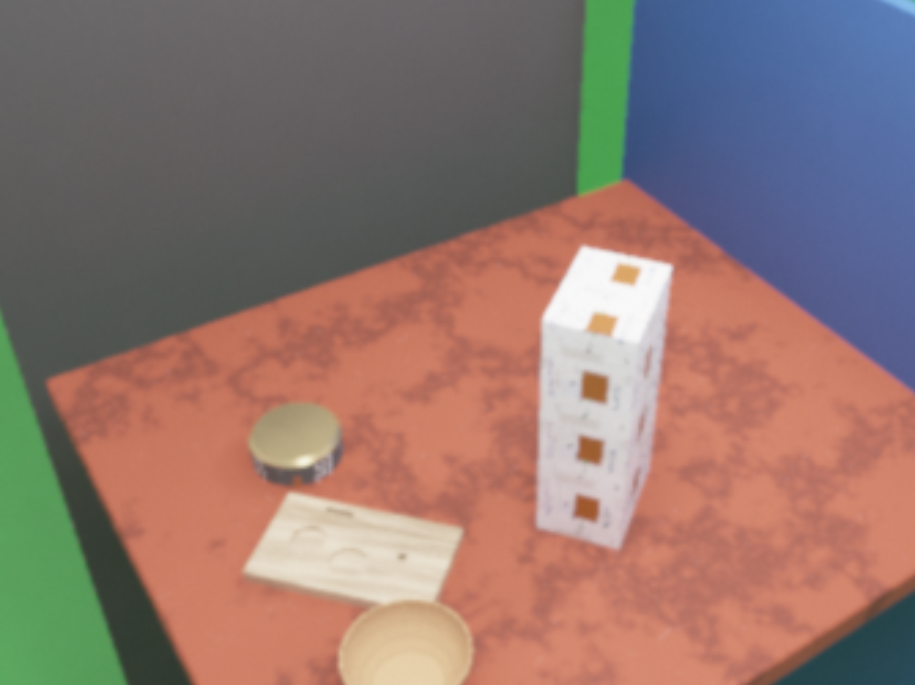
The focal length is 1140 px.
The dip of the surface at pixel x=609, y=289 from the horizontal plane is 0 degrees.
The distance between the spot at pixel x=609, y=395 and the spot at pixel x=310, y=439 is 313 millimetres.
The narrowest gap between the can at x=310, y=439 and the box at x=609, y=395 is 199 millimetres.
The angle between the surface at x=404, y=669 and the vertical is 89 degrees.
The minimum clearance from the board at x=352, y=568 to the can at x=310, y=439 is 14 millimetres.
